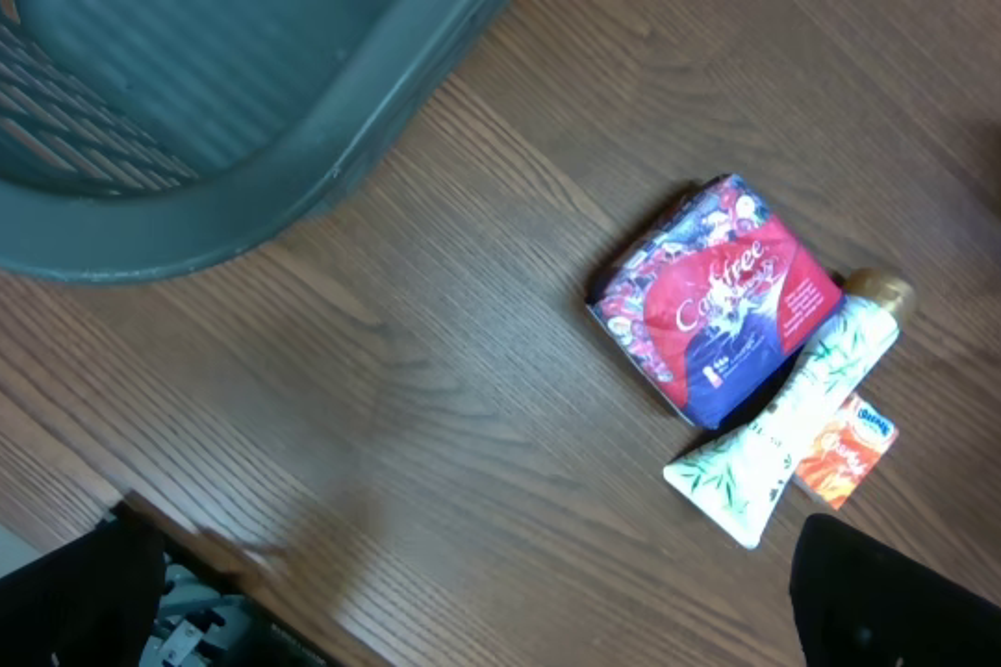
1. In this photo, with respect to the orange packet, does the grey basket seen at (165, 100) appear left or right? Answer in JSON.
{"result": "left"}
2. Compared to the tube, does the grey basket seen at (165, 100) lie to the left or the right in this wrist-camera image? Answer in JSON.
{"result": "left"}
3. With the grey basket seen at (165, 100) as the fixed target, is the orange packet moved down or up in the image? Answer in JSON.
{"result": "up"}
